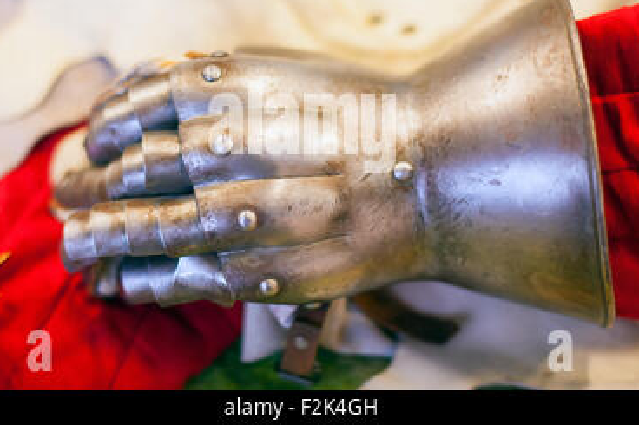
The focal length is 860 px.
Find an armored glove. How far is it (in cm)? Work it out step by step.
Pixel: (353, 176)
Edge pixels: (56, 191), (592, 160)
Span in the image = √((592 - 56)² + (191 - 160)²) = 537 px
Real span ≈ 29.0 cm
Distance from the camera = focal length · real span / span in the image = 860 · 29.0 / 537 = 46.4 cm
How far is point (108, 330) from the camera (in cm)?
54.4
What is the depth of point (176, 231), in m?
0.46
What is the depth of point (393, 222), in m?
0.47
